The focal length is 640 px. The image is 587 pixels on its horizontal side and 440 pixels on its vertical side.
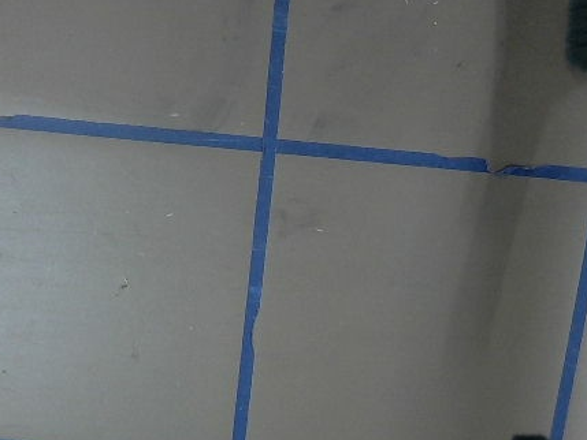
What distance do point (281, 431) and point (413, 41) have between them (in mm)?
294

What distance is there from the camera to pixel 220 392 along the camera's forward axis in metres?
0.46

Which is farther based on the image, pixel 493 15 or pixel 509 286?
pixel 509 286

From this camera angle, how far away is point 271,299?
1.490 ft

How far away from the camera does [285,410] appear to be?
46.8 centimetres

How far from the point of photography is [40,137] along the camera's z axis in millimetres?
425

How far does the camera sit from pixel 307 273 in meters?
0.45

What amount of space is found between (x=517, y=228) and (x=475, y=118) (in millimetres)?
85

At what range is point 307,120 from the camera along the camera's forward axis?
43.6 cm

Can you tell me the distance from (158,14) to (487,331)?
0.32 meters

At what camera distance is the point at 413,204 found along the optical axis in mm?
450

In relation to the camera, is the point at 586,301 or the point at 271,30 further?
the point at 586,301

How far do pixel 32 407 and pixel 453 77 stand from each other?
381 mm

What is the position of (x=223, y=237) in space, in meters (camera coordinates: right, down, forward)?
(-0.049, 0.012, 0.445)

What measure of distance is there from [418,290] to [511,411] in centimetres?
12.0

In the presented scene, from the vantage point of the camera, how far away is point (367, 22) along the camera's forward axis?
42.9cm

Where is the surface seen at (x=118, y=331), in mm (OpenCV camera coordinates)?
(-126, 80, 450)

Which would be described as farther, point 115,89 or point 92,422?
point 92,422

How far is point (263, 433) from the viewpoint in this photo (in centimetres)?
47.0

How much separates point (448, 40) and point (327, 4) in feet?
0.28

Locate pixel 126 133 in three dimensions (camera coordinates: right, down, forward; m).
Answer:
(-0.114, -0.059, 0.429)
